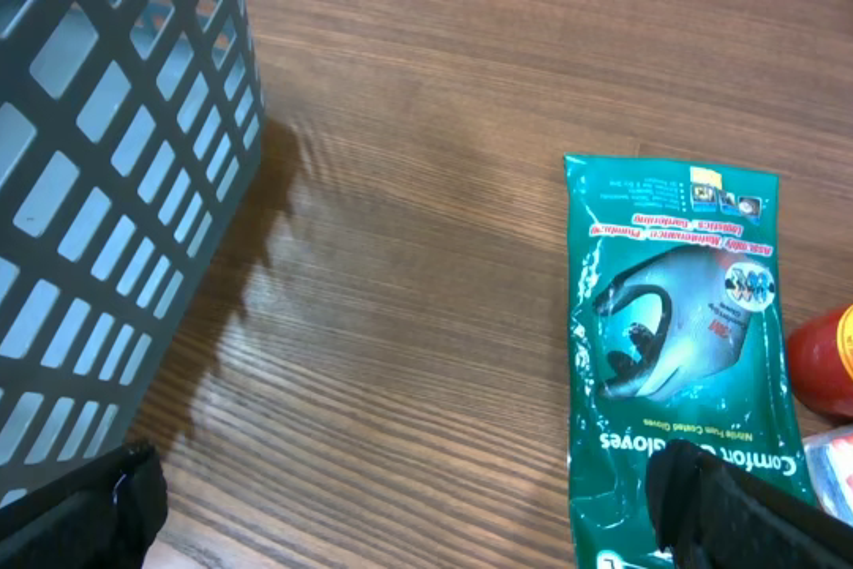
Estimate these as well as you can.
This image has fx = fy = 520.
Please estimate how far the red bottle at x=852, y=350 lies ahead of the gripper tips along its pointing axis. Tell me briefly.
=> 151 millimeters or so.
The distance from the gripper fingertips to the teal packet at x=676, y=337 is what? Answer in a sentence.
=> The fingertips are 255 millimeters from the teal packet at x=676, y=337.
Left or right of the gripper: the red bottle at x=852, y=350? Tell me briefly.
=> Hmm, right.
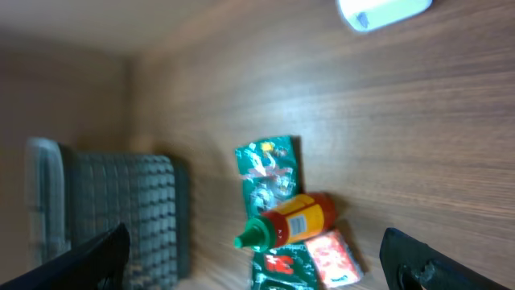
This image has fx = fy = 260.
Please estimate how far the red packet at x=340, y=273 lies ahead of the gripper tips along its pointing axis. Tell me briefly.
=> 186 millimeters or so.
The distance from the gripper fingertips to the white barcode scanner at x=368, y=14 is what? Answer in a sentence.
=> The fingertips are 323 millimeters from the white barcode scanner at x=368, y=14.
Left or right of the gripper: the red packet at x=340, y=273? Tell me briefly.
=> Hmm, right.
